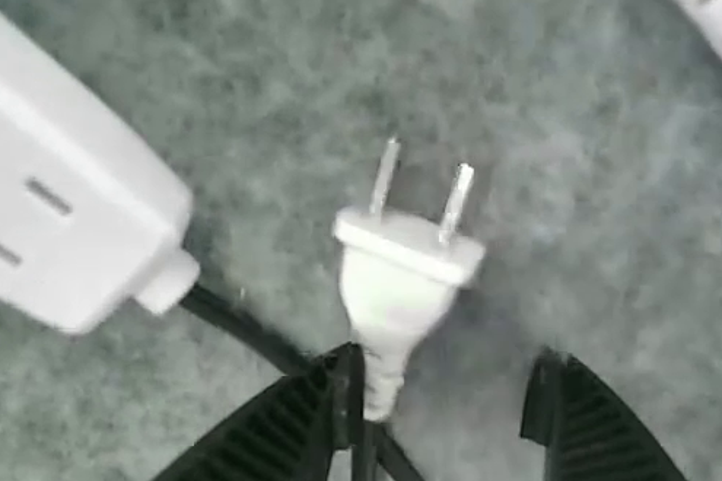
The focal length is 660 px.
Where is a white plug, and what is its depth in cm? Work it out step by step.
Pixel: (406, 263)
Endpoints: (344, 248), (447, 310)
Apparent size = sqrt((447 - 344)**2 + (310 - 248)**2) = 120 px
Physical size ~ 2.0 cm
Depth = focal length * physical size / apparent size = 660 * 2.0 / 120 = 11.0 cm
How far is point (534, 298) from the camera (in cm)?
12.0
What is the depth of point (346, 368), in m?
0.112
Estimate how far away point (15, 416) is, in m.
0.129
